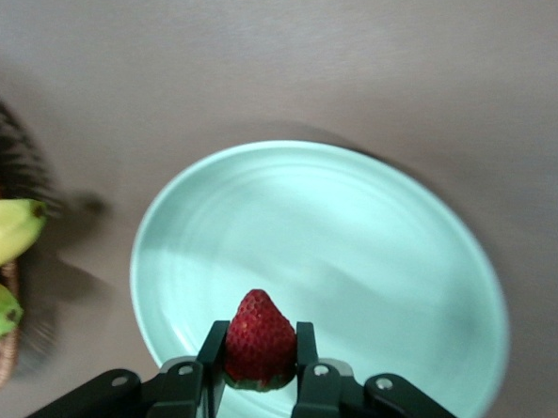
Euclidean distance the spot at [522, 162] to the spot at [161, 205] (metres): 0.174
depth reading for the spot at [95, 169] (metres): 0.229
front-most of the spot at [522, 162], the spot at [171, 195]: spot at [522, 162]
the plate at [376, 262] depth value (metres): 0.186
less depth (the spot at [379, 208] vs the spot at [83, 259]): spot at [379, 208]
distance from camera to the spot at [4, 239] (metres): 0.191
the spot at [161, 205] distance from lens (metres): 0.193
dist the plate at [376, 262] to the spot at [83, 259] (metres): 0.201
